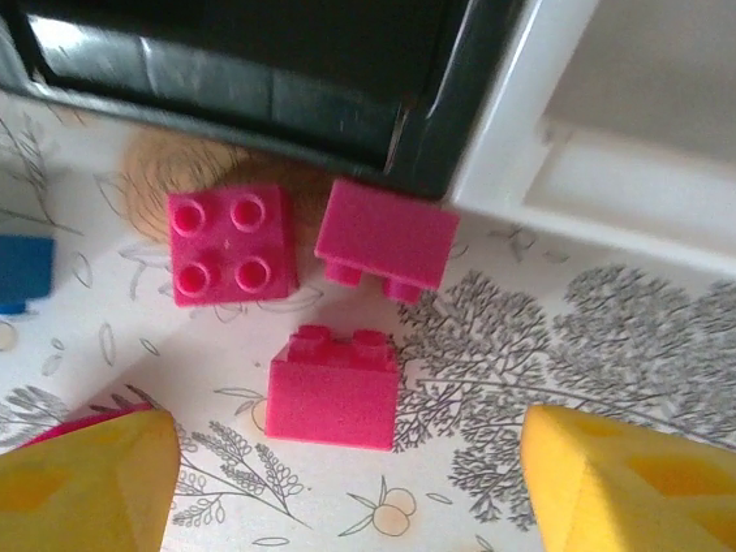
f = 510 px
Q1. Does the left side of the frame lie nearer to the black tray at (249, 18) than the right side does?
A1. yes

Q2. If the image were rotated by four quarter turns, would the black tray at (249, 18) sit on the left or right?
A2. left

